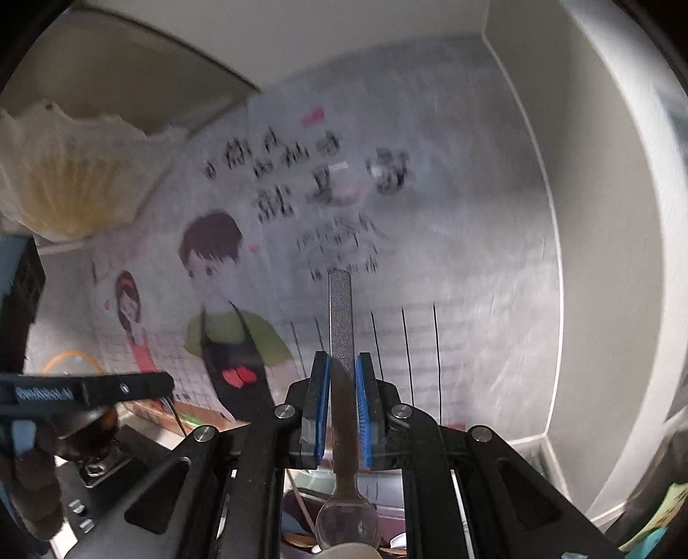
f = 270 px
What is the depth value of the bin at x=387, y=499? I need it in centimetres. 33.5 cm.
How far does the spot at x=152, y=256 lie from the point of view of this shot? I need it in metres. 0.475 m.
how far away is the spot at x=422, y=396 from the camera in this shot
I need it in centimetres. 35.0 cm.
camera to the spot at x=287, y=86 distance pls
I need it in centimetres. 31.5 cm.
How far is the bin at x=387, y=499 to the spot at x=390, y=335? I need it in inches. 11.2 in.
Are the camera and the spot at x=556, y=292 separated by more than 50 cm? No.
